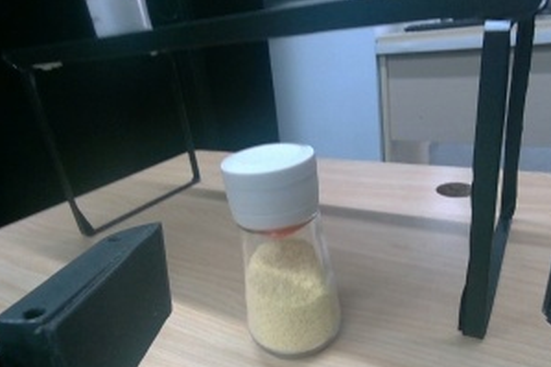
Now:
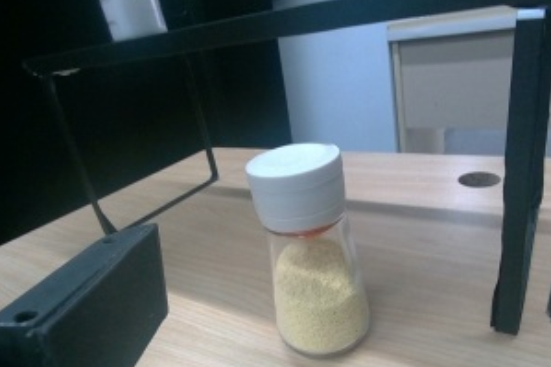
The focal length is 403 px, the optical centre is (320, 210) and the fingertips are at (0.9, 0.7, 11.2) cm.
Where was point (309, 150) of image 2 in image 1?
[284, 149]
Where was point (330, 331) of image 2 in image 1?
[300, 330]
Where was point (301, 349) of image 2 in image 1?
[271, 348]
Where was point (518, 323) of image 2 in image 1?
[485, 328]
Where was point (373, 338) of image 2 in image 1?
[343, 339]
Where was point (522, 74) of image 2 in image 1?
[490, 83]
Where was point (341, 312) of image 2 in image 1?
[312, 312]
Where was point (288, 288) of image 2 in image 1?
[259, 286]
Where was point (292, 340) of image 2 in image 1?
[262, 339]
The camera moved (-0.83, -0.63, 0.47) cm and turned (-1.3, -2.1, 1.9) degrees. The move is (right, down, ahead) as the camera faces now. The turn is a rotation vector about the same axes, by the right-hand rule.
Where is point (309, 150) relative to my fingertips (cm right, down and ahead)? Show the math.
Match in image 1: (284, 149)
Lens distortion: small
With the camera's turn undone = (284, 149) rotated by (1.3, 2.1, -1.9) degrees = (297, 141)
Shift in x = 297 - 309 = -12 px
Pixels from centre = 297 - 320 = -23 px
Depth = (focal length × move right - pixels from centre × move ahead) / shift = (403 × (-0.83) - (-23) × 0.47) / (-12) = (-334.49 - (-10.81)) / (-12) = -323.68 / (-12) = 27.0 cm
Right of the camera = (x - centre x) × depth / focal length = (309 - 320) × 27.0 / 403 = -0.7 cm
Down from the camera = (y - centre y) × depth / focal length = (150 - 210) × 27.0 / 403 = -4.0 cm
Offset = (right, down, depth) - fingertips = (-0.7, -4.0, 27.0) - (0.9, 0.7, 11.2) = (-1.6, -4.7, 15.8) cm
Between the fingers? no
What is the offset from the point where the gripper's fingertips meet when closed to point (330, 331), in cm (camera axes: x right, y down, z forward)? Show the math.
Match in image 1: (300, 330)
Lens distortion: small
With the camera's turn undone = (300, 330) rotated by (1.3, 2.1, -1.9) degrees = (319, 320)
Shift in x = 319 - 330 = -11 px
Pixels from centre = 319 - 320 = -1 px
Depth = (focal length × move right - pixels from centre × move ahead) / shift = (403 × (-0.83) - (-1) × 0.47) / (-11) = (-334.49 - (-0.47)) / (-11) = -334.02 / (-11) = 30.4 cm
Right of the camera = (x - centre x) × depth / focal length = (330 - 320) × 30.4 / 403 = 0.8 cm
Down from the camera = (y - centre y) × depth / focal length = (331 - 210) × 30.4 / 403 = 9.1 cm
Offset = (right, down, depth) - fingertips = (0.8, 9.1, 30.4) - (0.9, 0.7, 11.2) = (-0.1, 8.4, 19.2) cm
Between the fingers? no
